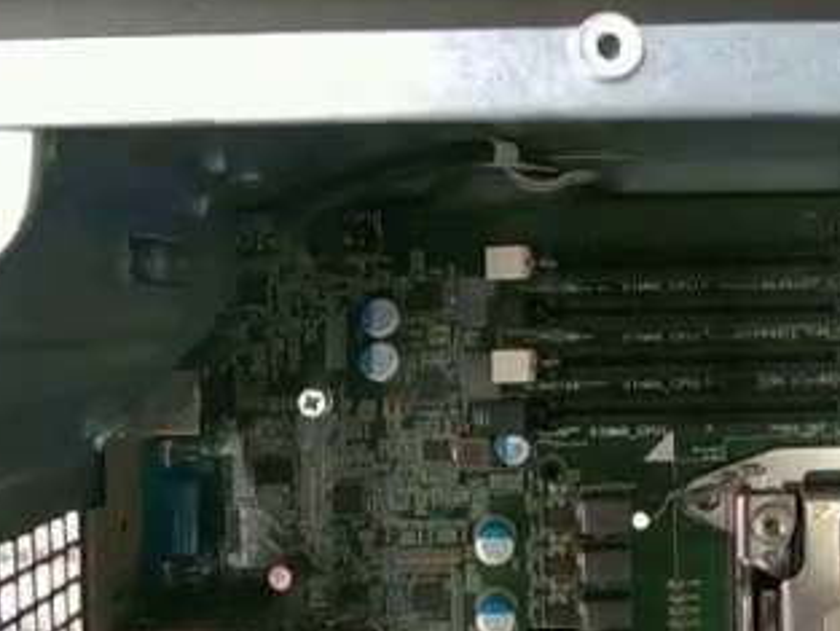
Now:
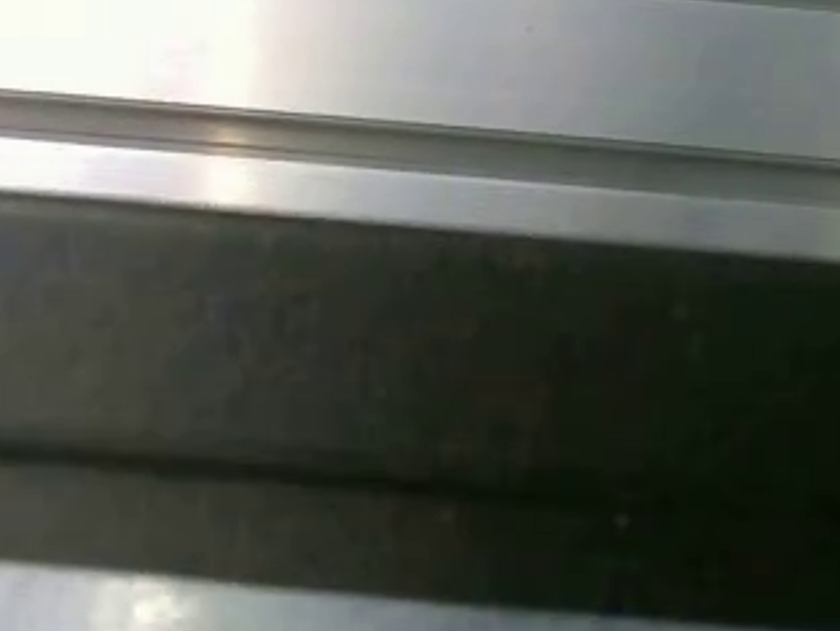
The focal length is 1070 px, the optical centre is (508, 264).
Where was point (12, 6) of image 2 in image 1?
out of view
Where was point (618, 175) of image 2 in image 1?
out of view
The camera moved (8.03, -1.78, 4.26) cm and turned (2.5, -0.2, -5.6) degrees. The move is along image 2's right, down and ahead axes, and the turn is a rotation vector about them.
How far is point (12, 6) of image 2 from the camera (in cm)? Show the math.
Match in image 1: out of view, so can't triangulate
Estimated depth ≈ 21.1 cm
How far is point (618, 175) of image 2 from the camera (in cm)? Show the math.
Match in image 1: out of view, so can't triangulate
Estimated depth ≈ 21.4 cm
